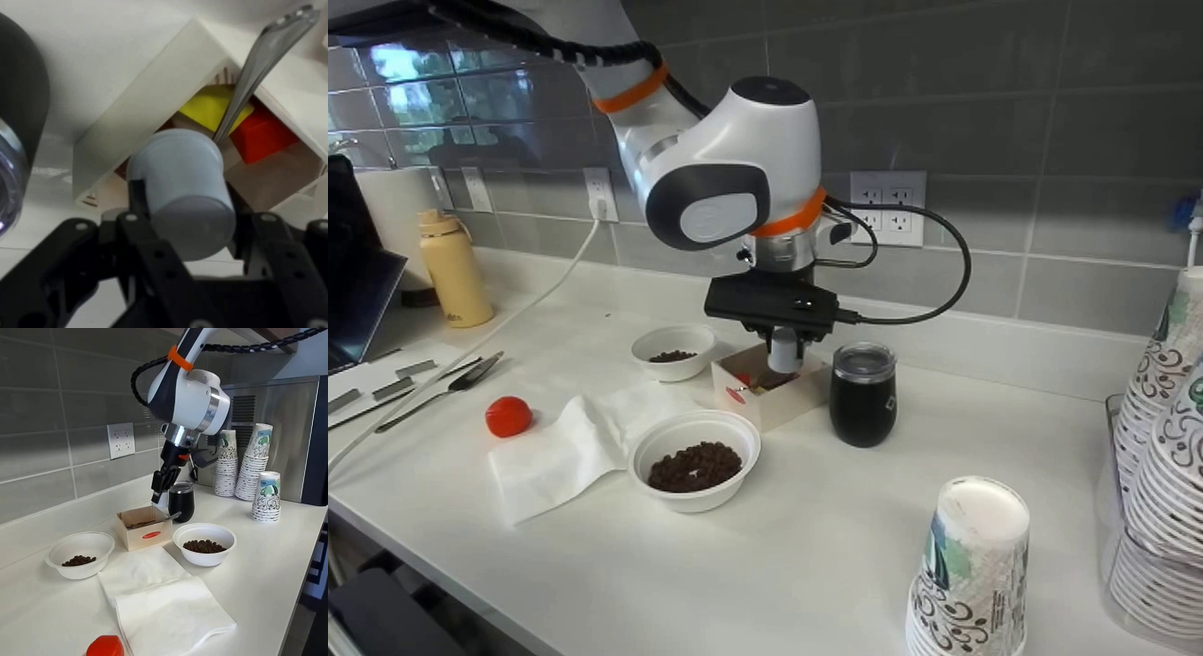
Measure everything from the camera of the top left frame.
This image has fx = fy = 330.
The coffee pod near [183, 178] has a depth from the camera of 14.9 centimeters.
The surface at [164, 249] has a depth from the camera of 10.0 centimeters.
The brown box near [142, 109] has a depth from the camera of 21.4 centimeters.
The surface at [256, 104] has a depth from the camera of 24.4 centimeters.
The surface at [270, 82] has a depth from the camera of 26.5 centimeters.
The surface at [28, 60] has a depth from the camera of 18.0 centimeters.
